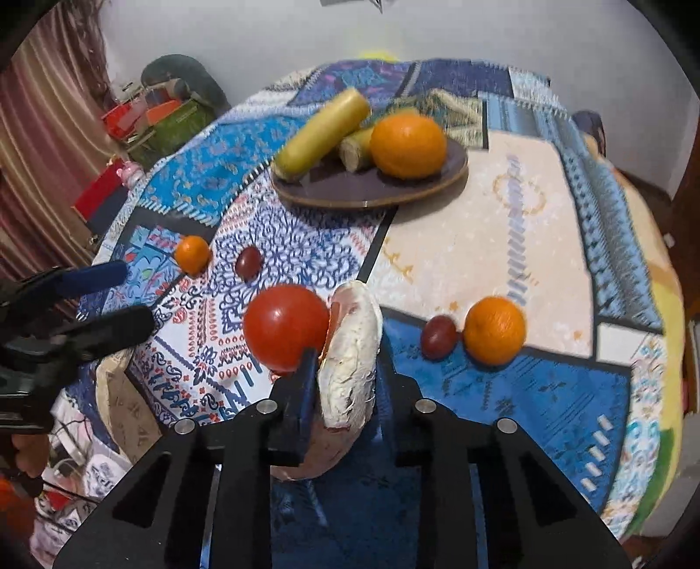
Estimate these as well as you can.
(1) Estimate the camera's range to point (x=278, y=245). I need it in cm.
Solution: 22.0 cm
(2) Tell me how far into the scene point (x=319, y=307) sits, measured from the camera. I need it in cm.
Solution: 14.3 cm
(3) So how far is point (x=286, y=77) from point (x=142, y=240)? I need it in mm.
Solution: 464 mm
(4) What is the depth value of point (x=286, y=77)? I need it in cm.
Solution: 46.0 cm
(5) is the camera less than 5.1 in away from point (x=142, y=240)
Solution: no
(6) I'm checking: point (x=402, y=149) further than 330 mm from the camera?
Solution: no
